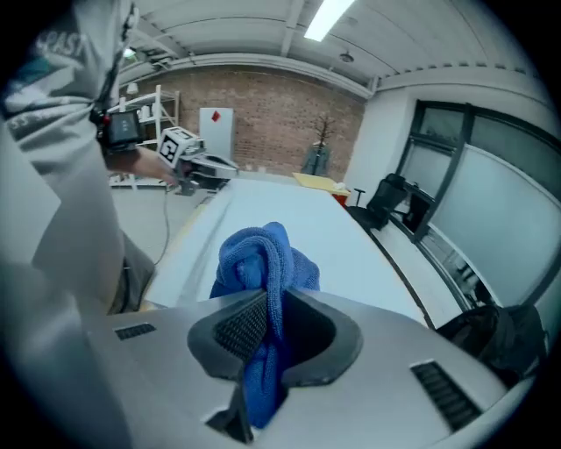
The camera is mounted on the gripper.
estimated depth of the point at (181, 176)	26.4 centimeters
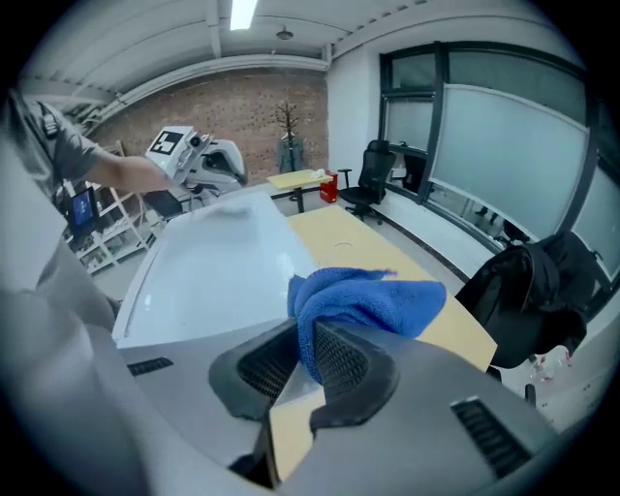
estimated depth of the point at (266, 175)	274.5 centimeters
